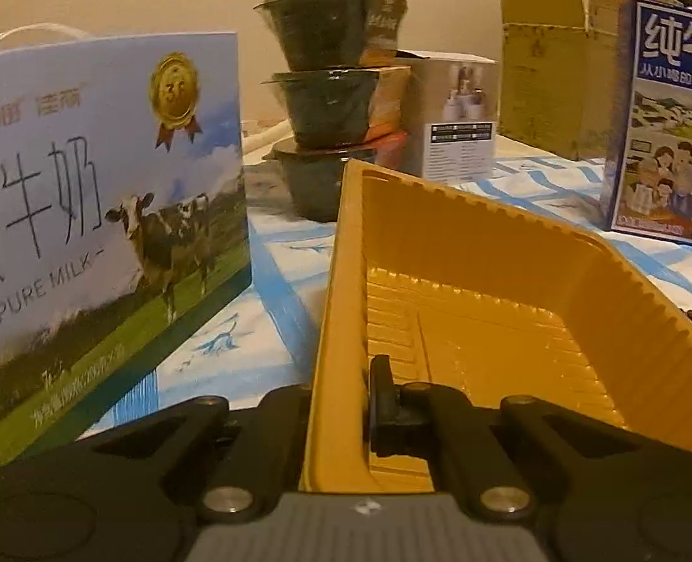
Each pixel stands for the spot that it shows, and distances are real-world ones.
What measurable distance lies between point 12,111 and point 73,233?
7.1 cm

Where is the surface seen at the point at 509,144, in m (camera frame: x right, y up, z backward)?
(0.361, 0.298, -0.969)

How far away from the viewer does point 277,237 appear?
485mm

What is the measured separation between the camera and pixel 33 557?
42 millimetres

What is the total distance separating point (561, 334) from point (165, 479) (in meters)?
0.310

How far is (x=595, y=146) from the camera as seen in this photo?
0.854m

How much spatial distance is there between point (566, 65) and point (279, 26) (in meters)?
0.658

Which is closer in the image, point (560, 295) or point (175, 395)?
point (175, 395)

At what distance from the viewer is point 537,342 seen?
295mm

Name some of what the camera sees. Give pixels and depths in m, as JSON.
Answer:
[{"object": "pale blue carton", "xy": [63, 228], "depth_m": 0.205}, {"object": "brown cardboard box", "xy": [557, 63], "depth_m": 0.834}]

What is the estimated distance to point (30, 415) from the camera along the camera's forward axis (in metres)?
0.196

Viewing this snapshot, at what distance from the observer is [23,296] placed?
0.187 m

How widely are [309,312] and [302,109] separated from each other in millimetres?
254

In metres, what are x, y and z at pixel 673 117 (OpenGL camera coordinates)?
(0.376, 0.182, -0.424)

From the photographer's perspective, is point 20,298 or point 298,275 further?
point 298,275

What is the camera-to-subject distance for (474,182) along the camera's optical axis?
661 mm

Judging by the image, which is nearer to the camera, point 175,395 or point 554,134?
point 175,395

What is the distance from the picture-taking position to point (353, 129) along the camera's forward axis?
506mm
